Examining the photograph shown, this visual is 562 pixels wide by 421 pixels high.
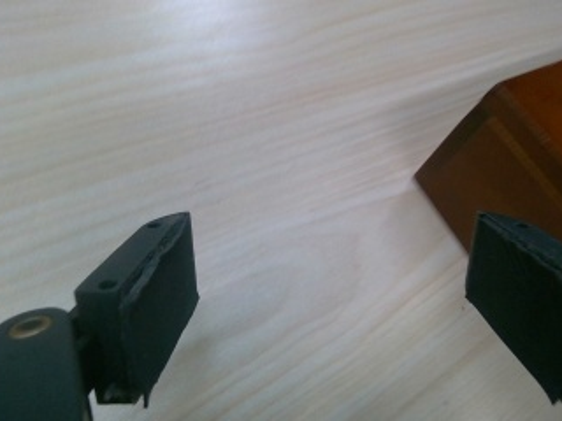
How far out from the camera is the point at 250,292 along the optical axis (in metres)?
0.142

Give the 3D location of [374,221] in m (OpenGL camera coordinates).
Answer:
(0.041, -0.005, -0.164)

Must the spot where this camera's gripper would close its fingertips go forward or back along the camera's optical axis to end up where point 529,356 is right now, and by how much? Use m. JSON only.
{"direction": "back", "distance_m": 0.046}

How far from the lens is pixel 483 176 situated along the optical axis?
0.467ft

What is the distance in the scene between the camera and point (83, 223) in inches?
5.68

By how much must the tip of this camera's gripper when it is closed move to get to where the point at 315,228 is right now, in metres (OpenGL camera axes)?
(0.001, 0.000, -0.045)

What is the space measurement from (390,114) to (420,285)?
0.089 meters

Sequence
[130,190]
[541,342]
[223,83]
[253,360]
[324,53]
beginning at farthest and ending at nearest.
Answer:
[324,53] > [223,83] > [130,190] > [253,360] > [541,342]

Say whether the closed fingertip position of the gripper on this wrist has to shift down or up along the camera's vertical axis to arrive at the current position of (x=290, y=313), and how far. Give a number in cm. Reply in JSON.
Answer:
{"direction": "down", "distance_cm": 3.1}

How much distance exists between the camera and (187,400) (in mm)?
123

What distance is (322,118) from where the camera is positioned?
0.608 ft

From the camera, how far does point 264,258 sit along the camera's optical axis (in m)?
0.149

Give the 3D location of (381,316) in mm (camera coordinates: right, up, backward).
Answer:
(39, -41, -146)

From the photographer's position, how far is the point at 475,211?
0.151 metres

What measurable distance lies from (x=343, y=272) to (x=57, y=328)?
0.356ft

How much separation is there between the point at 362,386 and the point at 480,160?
0.094m

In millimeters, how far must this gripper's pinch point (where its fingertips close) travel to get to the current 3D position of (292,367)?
52

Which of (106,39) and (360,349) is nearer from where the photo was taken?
(360,349)

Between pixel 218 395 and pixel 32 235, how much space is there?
8.7 centimetres

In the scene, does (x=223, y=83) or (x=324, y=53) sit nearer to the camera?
(x=223, y=83)

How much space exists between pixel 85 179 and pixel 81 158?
10mm

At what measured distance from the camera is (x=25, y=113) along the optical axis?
0.528 feet

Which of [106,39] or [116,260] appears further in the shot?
[106,39]

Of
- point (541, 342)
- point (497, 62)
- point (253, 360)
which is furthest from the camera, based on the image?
point (497, 62)

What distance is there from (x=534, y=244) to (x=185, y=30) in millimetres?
187

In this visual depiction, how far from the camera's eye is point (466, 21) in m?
0.241

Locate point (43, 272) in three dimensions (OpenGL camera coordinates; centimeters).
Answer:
(-8.3, -2.2, -13.4)
